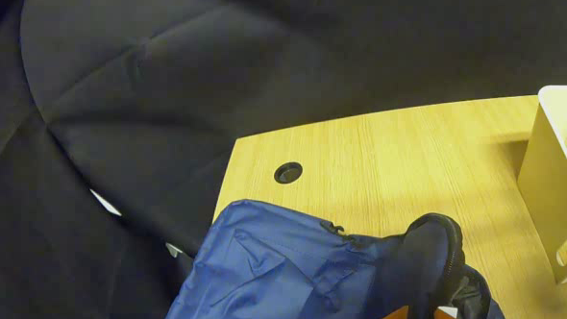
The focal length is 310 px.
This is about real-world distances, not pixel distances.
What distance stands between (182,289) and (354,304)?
221 mm

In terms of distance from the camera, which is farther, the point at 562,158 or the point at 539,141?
the point at 539,141

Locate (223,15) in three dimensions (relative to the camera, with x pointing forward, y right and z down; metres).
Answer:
(0.460, -0.126, -0.264)

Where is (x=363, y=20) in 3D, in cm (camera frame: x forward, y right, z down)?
(44.3, 10.6, -25.8)

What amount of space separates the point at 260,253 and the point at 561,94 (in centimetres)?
47.4

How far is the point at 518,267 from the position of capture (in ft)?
1.00

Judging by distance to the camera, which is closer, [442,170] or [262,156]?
[442,170]

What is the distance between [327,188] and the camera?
0.54 meters

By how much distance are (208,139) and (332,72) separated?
1.101ft

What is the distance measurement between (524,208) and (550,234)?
88mm

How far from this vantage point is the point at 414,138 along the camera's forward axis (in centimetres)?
55.4

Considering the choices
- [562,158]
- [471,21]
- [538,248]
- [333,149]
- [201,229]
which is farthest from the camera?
[201,229]

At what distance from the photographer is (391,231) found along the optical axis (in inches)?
17.03

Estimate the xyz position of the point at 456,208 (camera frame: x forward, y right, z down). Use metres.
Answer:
(0.416, 0.267, 0.086)

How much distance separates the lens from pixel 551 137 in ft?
0.90

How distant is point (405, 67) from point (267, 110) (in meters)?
0.29

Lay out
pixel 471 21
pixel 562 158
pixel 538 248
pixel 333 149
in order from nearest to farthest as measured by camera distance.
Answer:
1. pixel 562 158
2. pixel 538 248
3. pixel 471 21
4. pixel 333 149

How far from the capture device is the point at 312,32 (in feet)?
1.57

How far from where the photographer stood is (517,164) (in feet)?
1.39

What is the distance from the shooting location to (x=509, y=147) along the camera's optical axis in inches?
17.82

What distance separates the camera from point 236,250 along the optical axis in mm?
375

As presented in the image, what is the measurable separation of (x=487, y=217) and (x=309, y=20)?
46.1 centimetres

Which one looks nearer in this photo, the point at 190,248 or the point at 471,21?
the point at 471,21
